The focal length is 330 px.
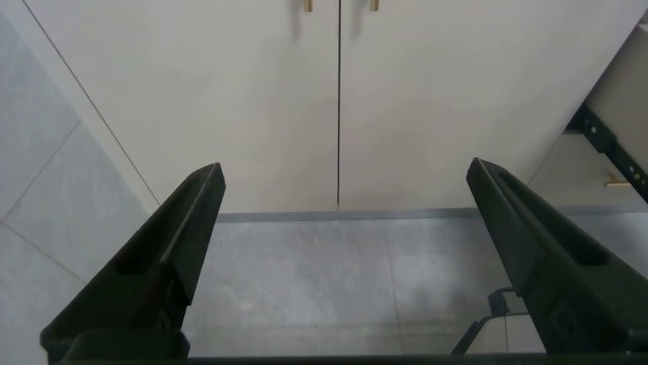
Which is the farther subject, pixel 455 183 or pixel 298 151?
pixel 455 183

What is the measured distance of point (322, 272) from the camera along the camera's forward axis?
0.741m

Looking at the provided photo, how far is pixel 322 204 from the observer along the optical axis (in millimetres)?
714

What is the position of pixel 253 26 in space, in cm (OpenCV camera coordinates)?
(-8.9, -20.5, 42.4)

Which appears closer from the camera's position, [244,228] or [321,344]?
[321,344]

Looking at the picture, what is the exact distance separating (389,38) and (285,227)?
1.677 feet

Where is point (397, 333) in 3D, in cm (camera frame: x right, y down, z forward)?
(14.9, 29.4, 66.2)

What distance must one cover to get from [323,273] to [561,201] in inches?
21.97

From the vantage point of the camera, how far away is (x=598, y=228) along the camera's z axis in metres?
0.826

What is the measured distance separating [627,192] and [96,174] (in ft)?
3.501

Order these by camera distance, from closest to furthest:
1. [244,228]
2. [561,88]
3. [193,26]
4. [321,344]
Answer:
[193,26] → [561,88] → [321,344] → [244,228]

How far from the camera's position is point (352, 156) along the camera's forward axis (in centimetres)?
61.0

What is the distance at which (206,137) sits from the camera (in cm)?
55.8

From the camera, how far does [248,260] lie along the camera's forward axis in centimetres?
75.3

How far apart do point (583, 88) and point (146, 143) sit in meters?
0.718

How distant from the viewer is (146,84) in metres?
0.477

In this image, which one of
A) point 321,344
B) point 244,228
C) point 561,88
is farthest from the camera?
point 244,228

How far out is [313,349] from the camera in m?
0.646

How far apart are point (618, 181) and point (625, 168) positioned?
0.214m

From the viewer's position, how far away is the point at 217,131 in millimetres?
548

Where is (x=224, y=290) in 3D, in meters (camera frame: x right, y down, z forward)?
(-0.211, 0.222, 0.706)

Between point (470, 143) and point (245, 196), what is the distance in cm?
44.4
